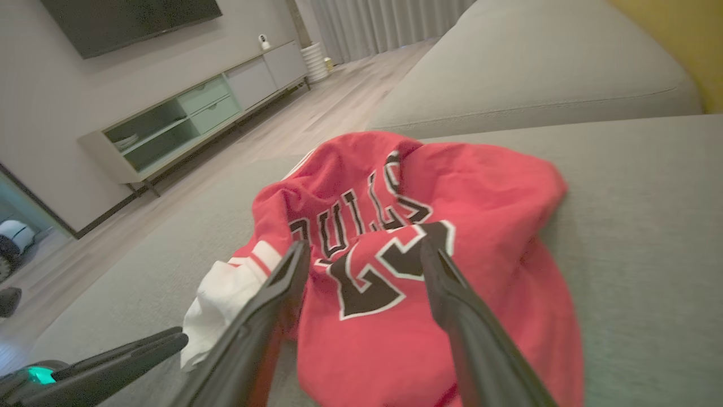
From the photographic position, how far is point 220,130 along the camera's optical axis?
2163mm

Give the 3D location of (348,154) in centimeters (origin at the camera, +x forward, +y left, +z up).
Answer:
(24.4, 1.1, 6.4)

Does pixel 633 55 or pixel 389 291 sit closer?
pixel 389 291

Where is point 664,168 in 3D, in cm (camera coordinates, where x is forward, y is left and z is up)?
(19.1, -21.9, 4.2)

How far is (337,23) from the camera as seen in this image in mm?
3435

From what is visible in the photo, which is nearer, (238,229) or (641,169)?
(641,169)

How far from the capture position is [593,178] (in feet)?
0.672

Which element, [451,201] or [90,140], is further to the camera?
[90,140]

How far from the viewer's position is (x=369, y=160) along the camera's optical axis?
9.36 inches

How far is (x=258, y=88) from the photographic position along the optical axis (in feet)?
8.124

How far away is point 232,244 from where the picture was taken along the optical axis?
0.311m

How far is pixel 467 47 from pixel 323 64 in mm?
2976

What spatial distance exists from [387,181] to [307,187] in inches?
2.78

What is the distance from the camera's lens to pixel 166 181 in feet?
6.798

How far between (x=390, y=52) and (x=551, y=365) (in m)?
3.825

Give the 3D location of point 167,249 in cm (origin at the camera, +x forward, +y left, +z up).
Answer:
(37.1, 26.2, -3.1)

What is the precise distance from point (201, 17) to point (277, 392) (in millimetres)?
3070

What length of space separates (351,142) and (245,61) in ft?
8.681

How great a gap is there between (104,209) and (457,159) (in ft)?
8.214

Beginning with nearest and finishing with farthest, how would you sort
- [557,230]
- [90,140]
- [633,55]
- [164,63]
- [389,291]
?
[389,291] < [557,230] < [633,55] < [90,140] < [164,63]

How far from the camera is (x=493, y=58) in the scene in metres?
0.561

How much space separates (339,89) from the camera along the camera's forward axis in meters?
2.590

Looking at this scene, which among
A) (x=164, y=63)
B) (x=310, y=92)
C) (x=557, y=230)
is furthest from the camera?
(x=310, y=92)
